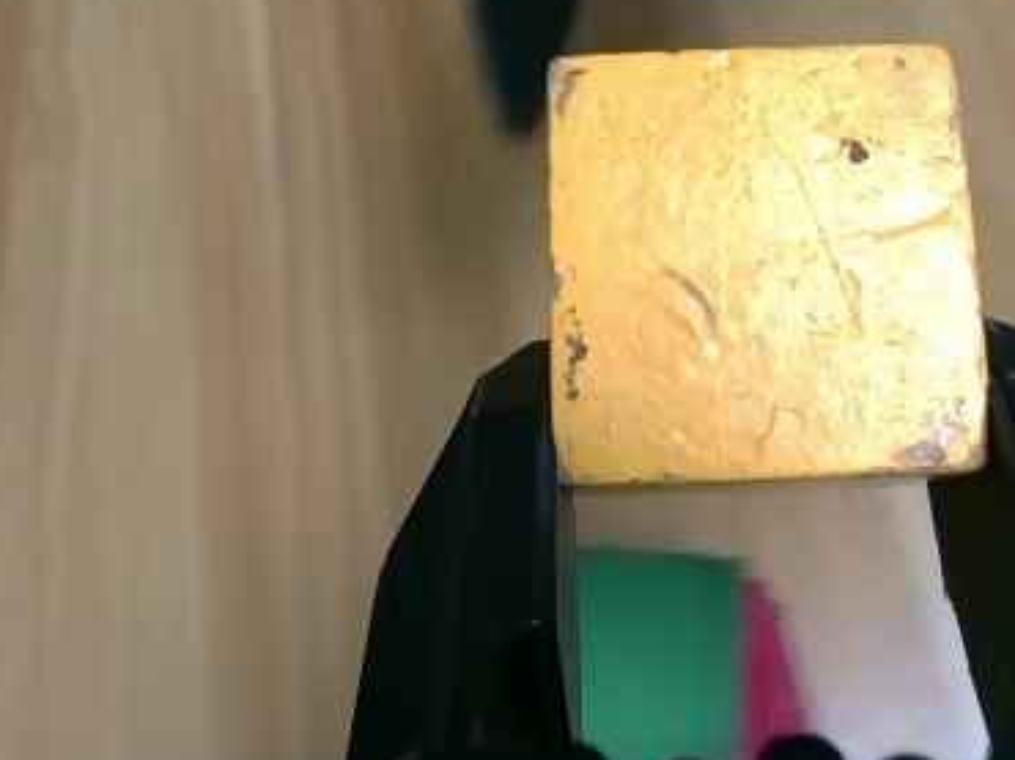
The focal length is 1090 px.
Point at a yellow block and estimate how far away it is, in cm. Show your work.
Pixel: (766, 245)
Endpoints: (759, 49), (772, 477)
Apparent size = √((772 - 759)² + (477 - 49)²) = 428 px
Actual size ≈ 4.4 cm
Depth = focal length × actual size / apparent size = 1090 × 4.4 / 428 = 11.2 cm
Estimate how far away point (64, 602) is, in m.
0.253
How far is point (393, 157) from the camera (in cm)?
31.0
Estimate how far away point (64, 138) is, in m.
0.319
